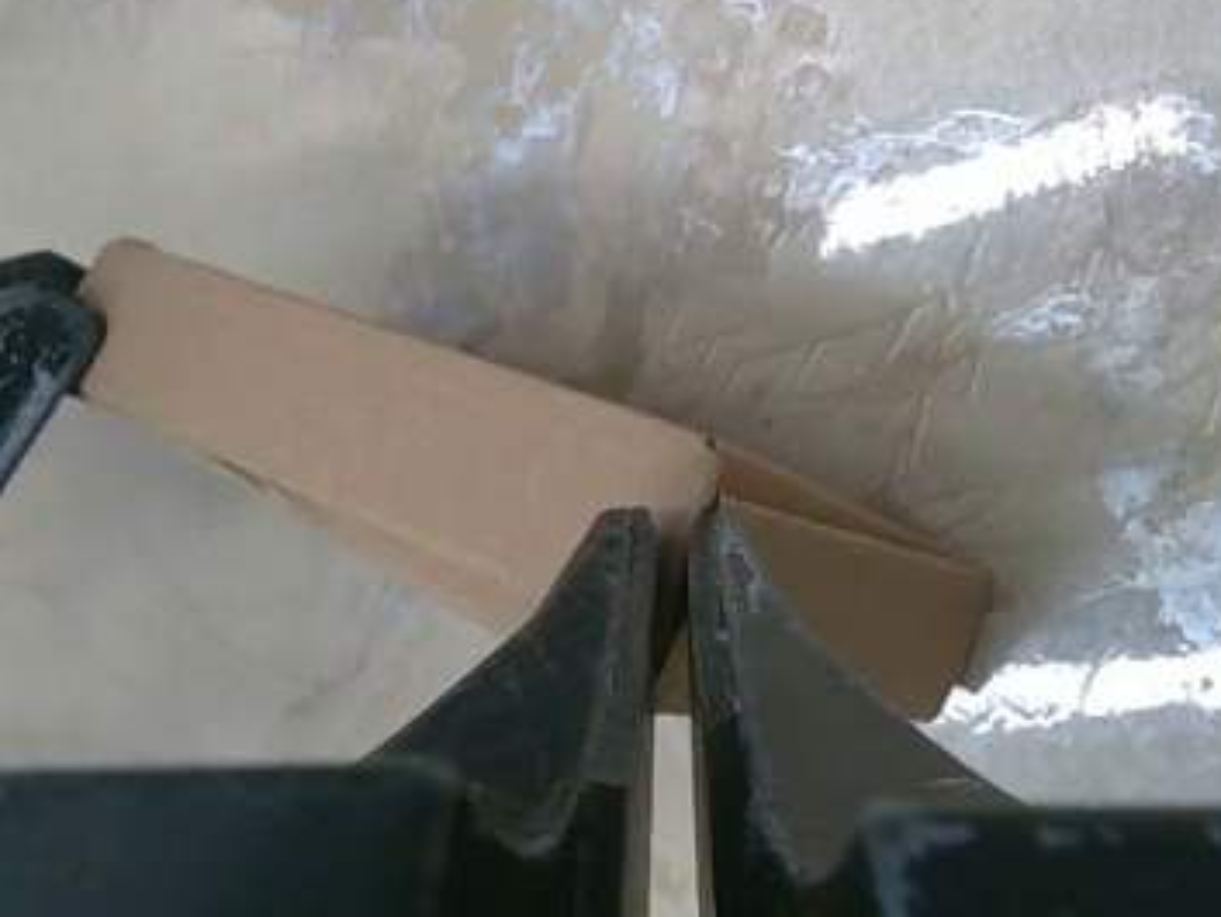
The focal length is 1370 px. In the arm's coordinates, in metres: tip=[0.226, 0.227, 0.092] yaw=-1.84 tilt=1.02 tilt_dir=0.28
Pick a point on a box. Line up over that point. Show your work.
Box: pixel (385, 434)
Spot straight below the gripper: (848, 511)
Error right in the image ≈ -0.045 m
Error up in the image ≈ 0.009 m
Image right, in the arm's axes = (cos(yaw), sin(yaw)) = (cos(-1.84), sin(-1.84)) = (-0.266, -0.964)
Image up, in the arm's axes = (-sin(yaw), cos(yaw)) = (0.964, -0.266)
Move = error right × image right + error up × image up = -0.045 × (-0.266, -0.964) + 0.009 × (0.964, -0.266) = (0.021, 0.041) m
New position = tip + move = (0.226, 0.227) + (0.021, 0.041) = (0.247, 0.268) m
Length of the move = √(0.021² + 0.041²) = 0.046 m
Lined up before moving (within 0.02 m)? 0.046 ≥ 0.02, so no
